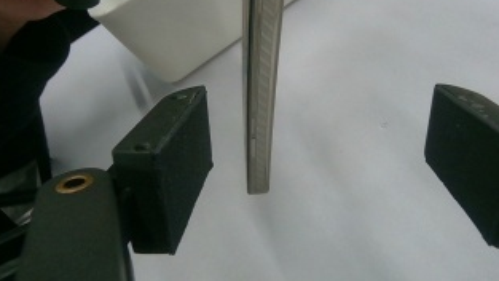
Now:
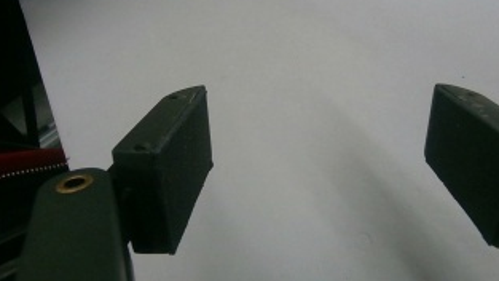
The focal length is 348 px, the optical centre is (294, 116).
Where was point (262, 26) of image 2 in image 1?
[273, 232]
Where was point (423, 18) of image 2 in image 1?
[438, 262]
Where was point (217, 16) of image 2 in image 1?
[229, 206]
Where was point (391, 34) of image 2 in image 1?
[404, 278]
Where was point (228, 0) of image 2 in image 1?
[240, 185]
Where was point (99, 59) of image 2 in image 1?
hidden
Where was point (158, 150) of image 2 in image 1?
on the gripper
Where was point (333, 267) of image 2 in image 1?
out of view
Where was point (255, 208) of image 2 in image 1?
out of view
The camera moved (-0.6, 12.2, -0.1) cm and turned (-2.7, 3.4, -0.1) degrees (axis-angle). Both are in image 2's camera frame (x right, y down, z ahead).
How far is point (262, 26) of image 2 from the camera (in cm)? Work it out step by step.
Match in image 1: (273, 232)
Lens distortion: small
Corrected for the turn = (273, 232) rotated by (2.7, -3.4, 0.1) degrees = (252, 215)
Shift in y = 215 − 26 = 189 px
Pixels from centre = 215 − 116 = 99 px
Depth = (focal length × move down − pixels from centre × move ahead) / shift = (348 × 12.2 − 99 × (-0.1)) / 189 = (4245.6 − (-9.9)) / 189 = 4255.5 / 189 = 22.5 cm
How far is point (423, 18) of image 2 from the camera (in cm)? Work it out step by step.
Match in image 1: (438, 262)
Lens distortion: small
Corrected for the turn = (438, 262) rotated by (2.7, -3.4, 0.1) degrees = (412, 240)
Shift in y = 240 − 18 = 222 px
Pixels from centre = 240 − 116 = 124 px
Depth = (focal length × move down − pixels from centre × move ahead) / shift = (348 × 12.2 − 124 × (-0.1)) / 222 = (4245.6 − (-12.4)) / 222 = 4258 / 222 = 19.2 cm
